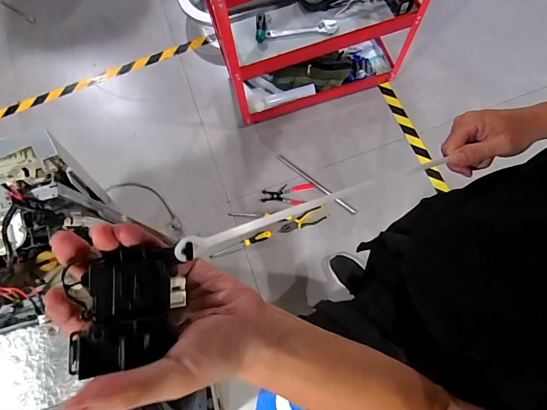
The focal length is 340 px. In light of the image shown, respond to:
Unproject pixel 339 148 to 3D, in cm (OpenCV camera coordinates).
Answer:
(24.3, -21.4, 128.3)

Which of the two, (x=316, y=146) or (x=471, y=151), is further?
(x=316, y=146)

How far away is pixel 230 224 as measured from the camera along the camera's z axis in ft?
4.261

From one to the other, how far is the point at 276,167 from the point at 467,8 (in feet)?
2.997

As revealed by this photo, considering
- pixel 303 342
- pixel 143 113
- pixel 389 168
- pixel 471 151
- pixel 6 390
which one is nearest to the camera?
pixel 303 342

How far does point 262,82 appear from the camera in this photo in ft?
4.427

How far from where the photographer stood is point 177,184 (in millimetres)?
1274

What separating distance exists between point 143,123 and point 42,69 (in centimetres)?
67.7

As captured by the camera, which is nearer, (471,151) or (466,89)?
(471,151)

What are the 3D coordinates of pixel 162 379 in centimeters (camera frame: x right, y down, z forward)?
(-5.7, 8.9, 17.9)

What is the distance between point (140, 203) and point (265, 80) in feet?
2.252

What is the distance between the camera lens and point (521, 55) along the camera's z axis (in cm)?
123.0

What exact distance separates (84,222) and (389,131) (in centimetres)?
104.5

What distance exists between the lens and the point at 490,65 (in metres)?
1.248

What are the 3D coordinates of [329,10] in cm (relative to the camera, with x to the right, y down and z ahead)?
(17.3, -60.5, 104.0)

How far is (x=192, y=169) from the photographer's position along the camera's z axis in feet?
4.189

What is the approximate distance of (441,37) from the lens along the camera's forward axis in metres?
1.258

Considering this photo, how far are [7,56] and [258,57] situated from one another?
122.3 cm

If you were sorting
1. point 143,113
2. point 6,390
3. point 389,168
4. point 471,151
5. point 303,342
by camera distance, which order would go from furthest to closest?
point 143,113 > point 389,168 > point 6,390 > point 471,151 > point 303,342

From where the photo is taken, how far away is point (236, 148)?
131.4 centimetres

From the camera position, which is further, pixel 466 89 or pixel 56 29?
pixel 56 29

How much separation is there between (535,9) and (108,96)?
162.2 centimetres

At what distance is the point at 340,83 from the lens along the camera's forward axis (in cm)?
122.7
